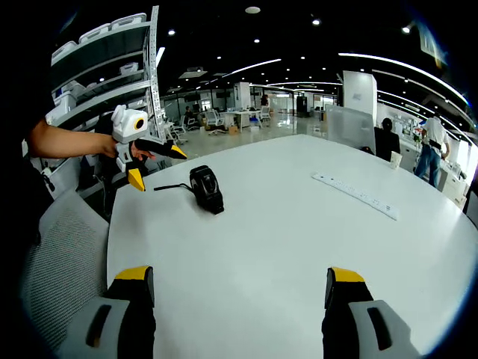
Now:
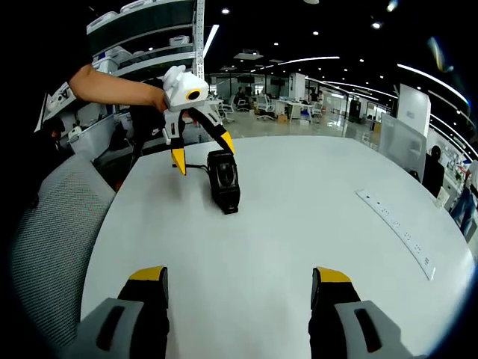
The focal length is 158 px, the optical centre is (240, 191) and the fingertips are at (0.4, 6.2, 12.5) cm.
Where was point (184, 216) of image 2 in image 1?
[181, 225]
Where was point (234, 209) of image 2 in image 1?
[221, 208]
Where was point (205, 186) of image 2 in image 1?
[191, 199]
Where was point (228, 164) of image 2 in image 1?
[209, 175]
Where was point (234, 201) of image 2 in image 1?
[219, 203]
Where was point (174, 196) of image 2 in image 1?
[164, 213]
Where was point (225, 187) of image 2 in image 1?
[210, 193]
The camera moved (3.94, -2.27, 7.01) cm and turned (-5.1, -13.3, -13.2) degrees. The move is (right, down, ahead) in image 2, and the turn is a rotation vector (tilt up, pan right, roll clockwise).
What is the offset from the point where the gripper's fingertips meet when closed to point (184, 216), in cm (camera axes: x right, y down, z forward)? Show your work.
In image 1: (181, 225)
Lens distortion: small
Corrected for the turn = (181, 225) rotated by (5.1, 13.3, 13.2) degrees = (216, 200)
Parallax in x = 216 − 184 = 32 px
Pixels from centre = 216 − 240 = -24 px
Depth = (focal length × move right − pixels from centre × move ahead) ÷ parallax = (158 × 3.94 − (-24) × 7.01) ÷ 32 = (622.52 − (-168.24)) ÷ 32 = 790.76 ÷ 32 = 24.7 cm
Right of the camera ≈ -9.1 cm
Down from the camera ≈ 4.2 cm
Offset = (right, down, depth) − fingertips = (-9.1, 4.2, 24.7) − (0.4, 6.2, 12.5) = (-9.5, -2.0, 12.2) cm
Between the fingers? no
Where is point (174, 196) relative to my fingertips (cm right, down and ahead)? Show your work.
In image 1: (164, 213)
Lens distortion: too large to triangulate
Depth by eye ≈ 30.1 cm
Right of the camera ≈ -13.4 cm
Down from the camera ≈ 1.1 cm
Offset = (right, down, depth) − fingertips = (-13.4, 1.1, 30.1) − (0.4, 6.2, 12.5) = (-13.8, -5.1, 17.6) cm
Between the fingers? no
